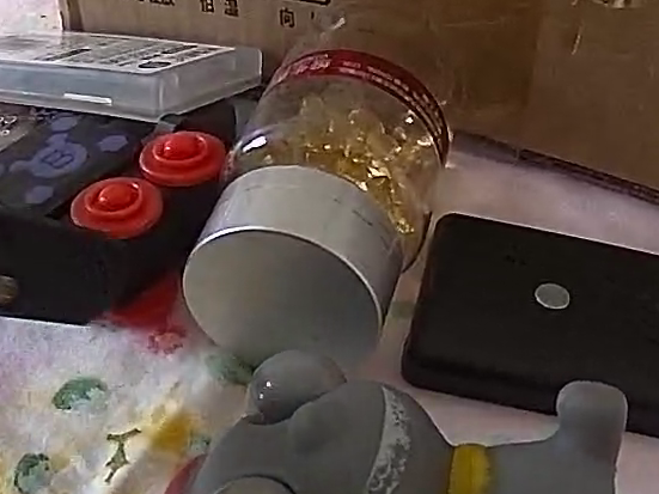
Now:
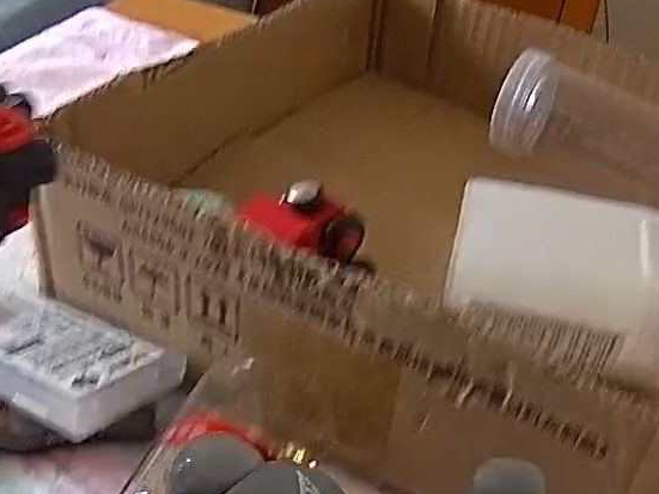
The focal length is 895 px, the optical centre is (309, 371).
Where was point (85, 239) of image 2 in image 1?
out of view
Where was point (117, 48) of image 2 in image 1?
out of view
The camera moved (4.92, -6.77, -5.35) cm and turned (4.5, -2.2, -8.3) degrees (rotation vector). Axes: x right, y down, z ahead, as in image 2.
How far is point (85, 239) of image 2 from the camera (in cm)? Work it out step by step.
In image 1: out of view, so can't triangulate
Depth by eye ≈ 29.5 cm
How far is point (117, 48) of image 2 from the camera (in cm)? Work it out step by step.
In image 1: out of view, so can't triangulate
Depth by eye ≈ 49.4 cm
